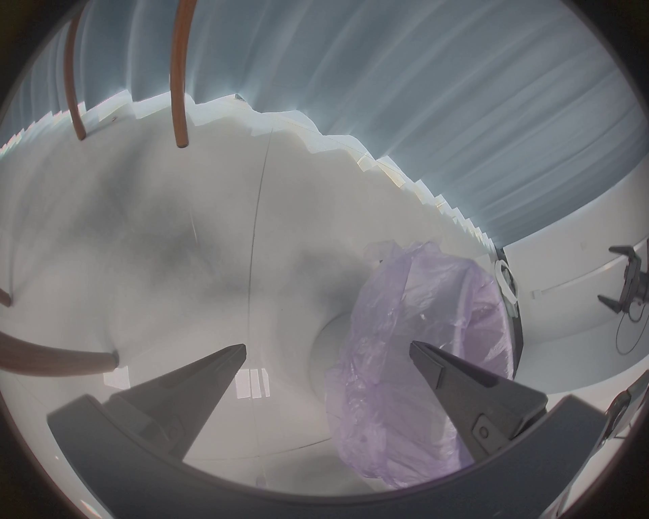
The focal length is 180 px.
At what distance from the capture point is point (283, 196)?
1.196 feet

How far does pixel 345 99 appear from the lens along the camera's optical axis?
0.36 meters

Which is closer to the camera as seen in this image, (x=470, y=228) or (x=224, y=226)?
(x=224, y=226)

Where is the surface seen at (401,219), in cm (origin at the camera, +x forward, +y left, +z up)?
(56.6, -26.3, 13.8)

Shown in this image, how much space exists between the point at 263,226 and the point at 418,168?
65.9 cm

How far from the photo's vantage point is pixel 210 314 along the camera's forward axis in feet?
0.75

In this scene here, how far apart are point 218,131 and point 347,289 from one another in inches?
19.49

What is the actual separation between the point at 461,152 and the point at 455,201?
34.0cm

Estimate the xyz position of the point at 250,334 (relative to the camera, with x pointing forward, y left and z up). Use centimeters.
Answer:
(24.9, 11.5, -11.6)

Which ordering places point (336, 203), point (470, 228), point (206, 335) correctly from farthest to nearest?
point (470, 228)
point (336, 203)
point (206, 335)

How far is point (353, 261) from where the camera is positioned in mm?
396

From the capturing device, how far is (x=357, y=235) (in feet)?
1.42

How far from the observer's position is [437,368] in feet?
0.20

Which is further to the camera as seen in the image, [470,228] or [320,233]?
[470,228]

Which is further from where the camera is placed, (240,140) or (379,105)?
(379,105)

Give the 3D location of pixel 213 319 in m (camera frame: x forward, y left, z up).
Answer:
(0.229, 0.167, -0.089)

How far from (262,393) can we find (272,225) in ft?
0.96

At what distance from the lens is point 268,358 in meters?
0.25

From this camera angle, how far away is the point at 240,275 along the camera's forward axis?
0.891 ft

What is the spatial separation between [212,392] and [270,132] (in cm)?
56.0

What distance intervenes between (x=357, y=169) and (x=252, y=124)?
357mm

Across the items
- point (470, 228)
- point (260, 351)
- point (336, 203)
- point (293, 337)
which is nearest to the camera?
point (260, 351)

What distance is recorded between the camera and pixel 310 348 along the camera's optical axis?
0.938 feet
